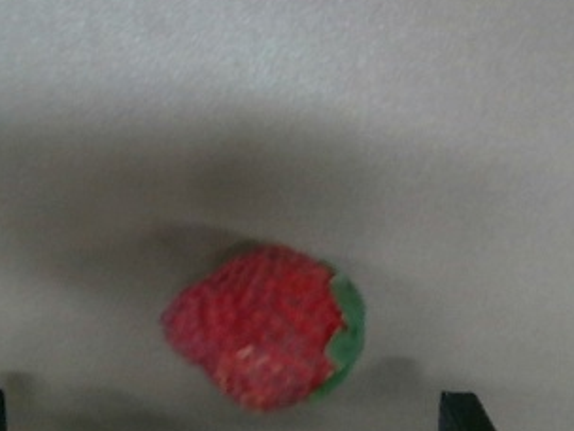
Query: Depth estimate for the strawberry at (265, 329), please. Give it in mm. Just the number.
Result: 141
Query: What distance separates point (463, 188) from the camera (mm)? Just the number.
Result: 158
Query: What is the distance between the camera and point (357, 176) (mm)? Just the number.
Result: 154
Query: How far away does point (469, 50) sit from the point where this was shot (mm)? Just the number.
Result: 153
